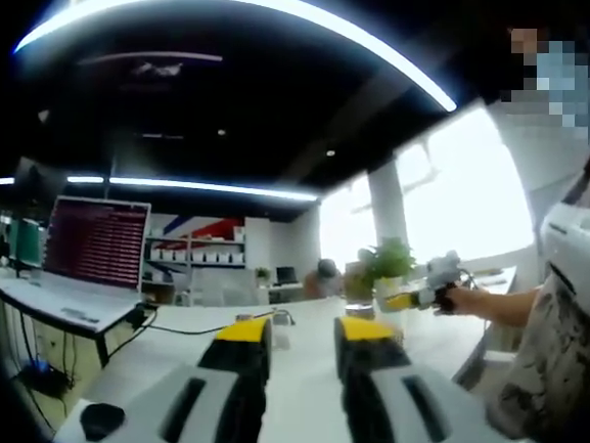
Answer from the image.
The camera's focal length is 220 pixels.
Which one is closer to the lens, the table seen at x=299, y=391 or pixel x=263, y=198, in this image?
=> the table seen at x=299, y=391
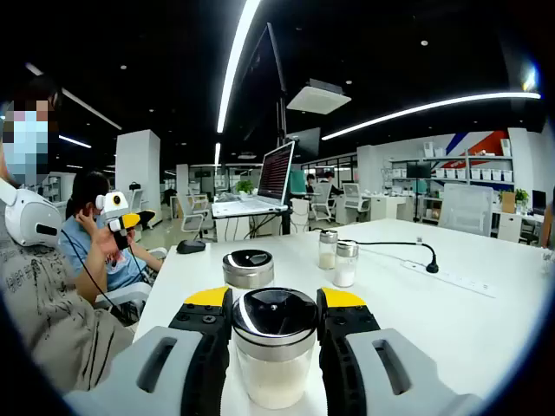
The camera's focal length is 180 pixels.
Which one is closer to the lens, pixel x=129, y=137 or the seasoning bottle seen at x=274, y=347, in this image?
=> the seasoning bottle seen at x=274, y=347
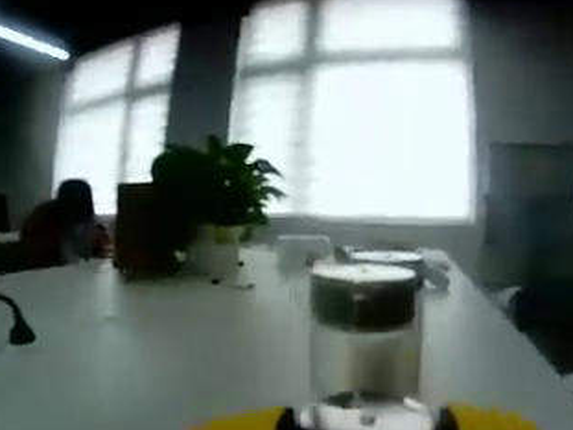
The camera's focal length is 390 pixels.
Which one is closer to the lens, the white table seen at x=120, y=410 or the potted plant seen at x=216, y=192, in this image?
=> the white table
